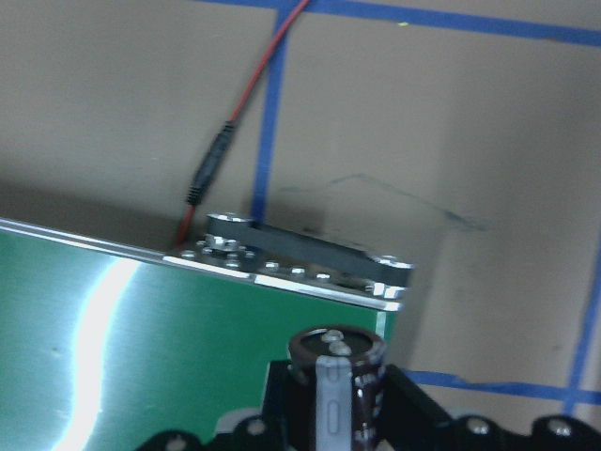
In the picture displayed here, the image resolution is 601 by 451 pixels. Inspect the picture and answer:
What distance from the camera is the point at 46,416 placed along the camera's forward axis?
23.1cm

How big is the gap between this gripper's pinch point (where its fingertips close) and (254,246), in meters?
0.096

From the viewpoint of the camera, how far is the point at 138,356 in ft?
0.735

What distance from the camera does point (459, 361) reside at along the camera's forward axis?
287 mm

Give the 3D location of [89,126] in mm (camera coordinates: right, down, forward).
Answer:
(-141, -63, 282)

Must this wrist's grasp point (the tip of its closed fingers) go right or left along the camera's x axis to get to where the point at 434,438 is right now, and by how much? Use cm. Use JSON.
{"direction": "right", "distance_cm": 2.0}

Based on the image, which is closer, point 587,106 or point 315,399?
point 315,399

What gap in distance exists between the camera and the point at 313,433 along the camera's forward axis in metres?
0.119

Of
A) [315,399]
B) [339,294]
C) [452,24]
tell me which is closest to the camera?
[315,399]

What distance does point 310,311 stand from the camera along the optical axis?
0.215 meters

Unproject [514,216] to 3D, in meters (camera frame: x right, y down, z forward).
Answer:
(0.132, -0.004, 0.275)

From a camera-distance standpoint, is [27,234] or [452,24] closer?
[27,234]

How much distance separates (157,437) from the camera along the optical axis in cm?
10.5

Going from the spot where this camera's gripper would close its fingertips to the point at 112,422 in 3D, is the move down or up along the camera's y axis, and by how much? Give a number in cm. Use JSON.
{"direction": "down", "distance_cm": 4.6}

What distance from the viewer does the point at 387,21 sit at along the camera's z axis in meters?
0.265

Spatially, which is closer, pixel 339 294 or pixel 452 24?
pixel 339 294

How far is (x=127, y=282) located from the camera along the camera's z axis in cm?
22.0

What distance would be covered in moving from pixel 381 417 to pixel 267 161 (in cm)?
18.8

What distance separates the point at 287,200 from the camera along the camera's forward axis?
28.0cm

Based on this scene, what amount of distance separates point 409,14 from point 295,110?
0.090 m

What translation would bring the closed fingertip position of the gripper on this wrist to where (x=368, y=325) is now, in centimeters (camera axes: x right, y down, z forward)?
(2.0, -0.9, 5.5)

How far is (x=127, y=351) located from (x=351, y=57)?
0.697 feet

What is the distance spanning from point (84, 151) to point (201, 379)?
16.8cm

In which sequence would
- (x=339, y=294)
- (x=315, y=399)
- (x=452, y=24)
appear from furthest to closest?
1. (x=452, y=24)
2. (x=339, y=294)
3. (x=315, y=399)

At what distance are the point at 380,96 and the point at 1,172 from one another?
25.5cm

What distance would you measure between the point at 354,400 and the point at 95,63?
0.865ft

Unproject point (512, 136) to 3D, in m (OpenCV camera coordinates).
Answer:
(0.128, -0.053, 0.269)
